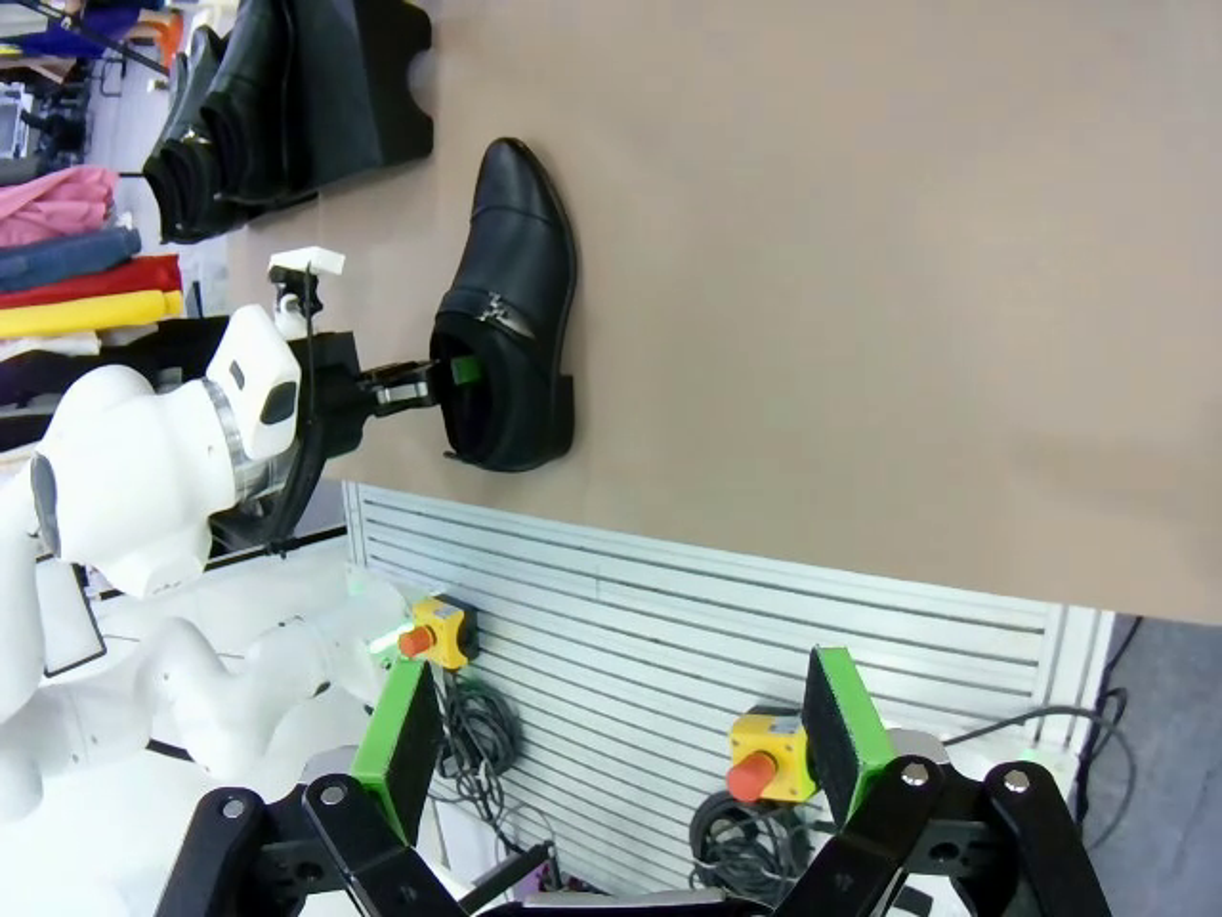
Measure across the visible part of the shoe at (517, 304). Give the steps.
True span ≈ 9.9 cm
Opposite edges: (441, 303), (569, 306)
Apparent span = √((569 - 441)² + (306 - 303)²) = 128 px
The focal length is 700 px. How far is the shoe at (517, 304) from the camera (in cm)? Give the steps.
Distance from the camera = focal length · true span / apparent span = 700 · 9.9 / 128 = 54.1 cm
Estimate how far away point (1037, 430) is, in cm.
35.9
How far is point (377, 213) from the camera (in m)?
0.68
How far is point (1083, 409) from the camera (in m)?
0.34
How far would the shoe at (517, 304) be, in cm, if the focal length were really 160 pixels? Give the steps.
Distance from the camera = focal length · true span / apparent span = 160 · 9.9 / 128 = 12.4 cm
